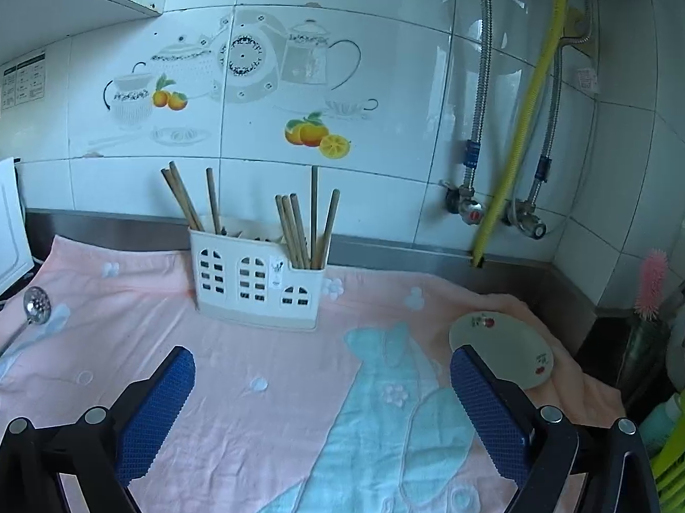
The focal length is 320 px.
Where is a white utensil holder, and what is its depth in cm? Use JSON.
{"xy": [247, 280], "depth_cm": 43.3}
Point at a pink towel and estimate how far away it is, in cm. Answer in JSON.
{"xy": [253, 424], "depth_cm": 31.6}
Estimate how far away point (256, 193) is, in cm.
49.3
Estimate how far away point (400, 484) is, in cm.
26.2
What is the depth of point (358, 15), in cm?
36.0
